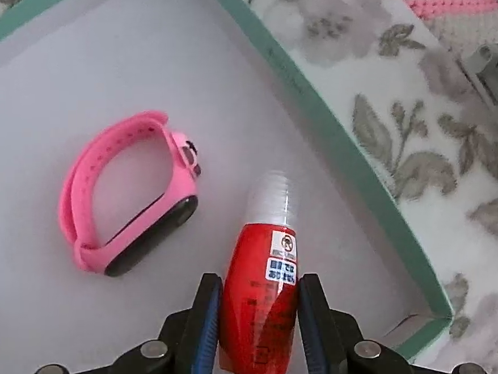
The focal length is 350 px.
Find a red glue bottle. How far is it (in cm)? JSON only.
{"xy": [257, 316], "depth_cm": 10.3}
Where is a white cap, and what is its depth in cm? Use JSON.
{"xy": [273, 203], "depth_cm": 12.6}
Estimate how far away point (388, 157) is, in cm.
14.8
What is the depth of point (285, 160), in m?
0.144
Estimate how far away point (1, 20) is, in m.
0.133
